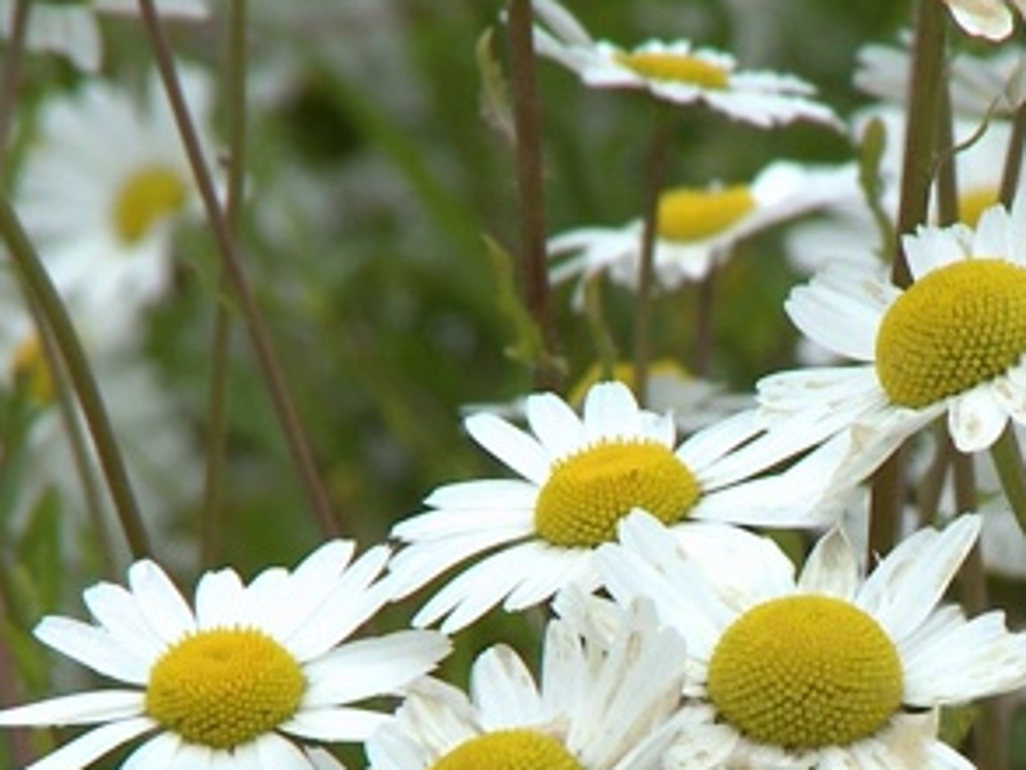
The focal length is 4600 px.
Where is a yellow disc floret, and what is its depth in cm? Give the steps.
Location: (807, 673)
Edges: (709, 670), (901, 677)
Span in pixels = √((901 − 709)² + (677 − 670)²) = 192 px
True span ≈ 1.8 cm
Distance = focal length × true span / span in pixels = 4600 × 1.8 / 192 = 43.1 cm
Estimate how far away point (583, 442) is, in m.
0.472
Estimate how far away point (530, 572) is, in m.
0.454
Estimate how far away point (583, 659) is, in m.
0.419
